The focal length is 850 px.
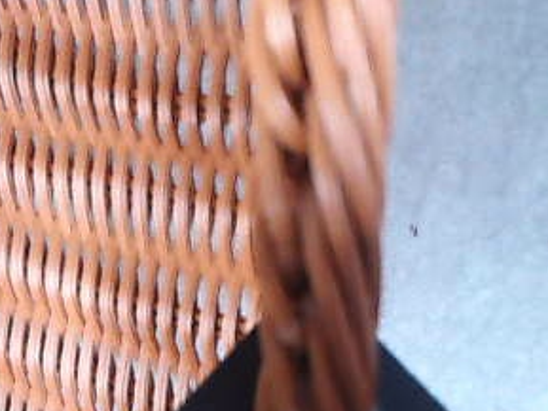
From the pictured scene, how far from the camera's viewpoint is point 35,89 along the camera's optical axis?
0.24m

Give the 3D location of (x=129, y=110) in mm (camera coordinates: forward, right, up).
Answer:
(229, -38, 25)

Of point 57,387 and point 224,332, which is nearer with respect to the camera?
point 224,332

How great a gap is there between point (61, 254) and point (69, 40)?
0.196 feet

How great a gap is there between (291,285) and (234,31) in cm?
10.8

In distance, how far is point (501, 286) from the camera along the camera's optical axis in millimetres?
330

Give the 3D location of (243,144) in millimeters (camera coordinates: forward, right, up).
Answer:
(211, -7, 15)

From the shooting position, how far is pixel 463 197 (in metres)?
0.33

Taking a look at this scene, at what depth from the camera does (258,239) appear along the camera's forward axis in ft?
0.38

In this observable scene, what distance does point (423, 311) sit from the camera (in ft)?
1.10

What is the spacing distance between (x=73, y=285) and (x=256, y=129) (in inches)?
5.65

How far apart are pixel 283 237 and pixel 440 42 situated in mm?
226

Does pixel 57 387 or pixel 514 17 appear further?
pixel 514 17

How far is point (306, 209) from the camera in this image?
113mm

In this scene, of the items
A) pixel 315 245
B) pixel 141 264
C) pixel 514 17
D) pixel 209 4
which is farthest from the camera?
pixel 514 17

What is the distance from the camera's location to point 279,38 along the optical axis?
0.11m

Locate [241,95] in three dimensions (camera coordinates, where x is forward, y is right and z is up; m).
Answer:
(0.210, -0.008, 0.027)

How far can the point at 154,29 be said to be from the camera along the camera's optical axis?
0.22 metres

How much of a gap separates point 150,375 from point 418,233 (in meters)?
0.14

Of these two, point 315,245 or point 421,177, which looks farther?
point 421,177

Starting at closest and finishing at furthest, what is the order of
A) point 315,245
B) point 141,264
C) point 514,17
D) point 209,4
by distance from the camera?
point 315,245, point 209,4, point 141,264, point 514,17

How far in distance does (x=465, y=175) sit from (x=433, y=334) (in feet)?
0.21

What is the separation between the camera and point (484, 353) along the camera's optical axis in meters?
0.34
